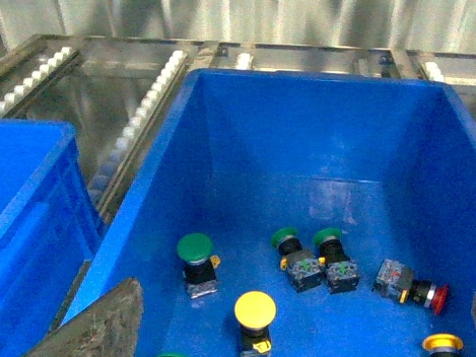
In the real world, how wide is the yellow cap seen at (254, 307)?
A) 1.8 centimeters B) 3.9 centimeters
B)
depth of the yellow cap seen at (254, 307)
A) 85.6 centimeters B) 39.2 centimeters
B)
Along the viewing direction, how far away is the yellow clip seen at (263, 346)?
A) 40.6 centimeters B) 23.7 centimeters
A)
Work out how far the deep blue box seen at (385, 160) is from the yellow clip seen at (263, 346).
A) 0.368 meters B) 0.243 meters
A)
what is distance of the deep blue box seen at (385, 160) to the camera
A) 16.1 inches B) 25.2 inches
B)
